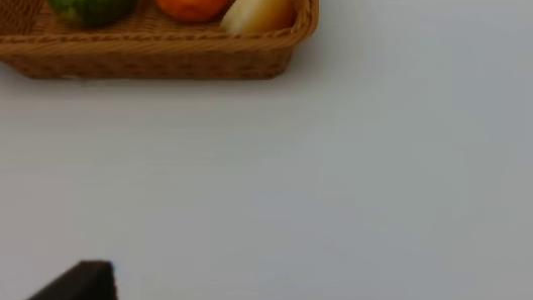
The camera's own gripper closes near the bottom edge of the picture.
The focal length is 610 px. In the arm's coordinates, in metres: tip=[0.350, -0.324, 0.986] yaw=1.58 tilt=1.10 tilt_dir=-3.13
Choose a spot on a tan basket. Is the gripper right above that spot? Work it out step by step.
Tan basket: pixel (148, 45)
Spot straight below the gripper: below the image
Gap right in the image ≈ -0.138 m
Gap up in the image ≈ 0.306 m
Image right, in the arm's axes = (cos(yaw), sin(yaw)) = (cos(1.58), sin(1.58)) = (-0.009, 1.000)
Image up, in the arm's axes = (-sin(yaw), cos(yaw)) = (-1.000, -0.009)
Move = gap right × image right + gap up × image up = -0.138 × (-0.009, 1.000) + 0.306 × (-1.000, -0.009) = (-0.305, -0.141) m
Goal = tip + move = (0.350, -0.324) + (-0.305, -0.141) = (0.045, -0.465) m
Length of the move = √((-0.305)² + (-0.141)²) = 0.336 m
Lined up (within 0.02 m)? 0.336 ≥ 0.02, so no
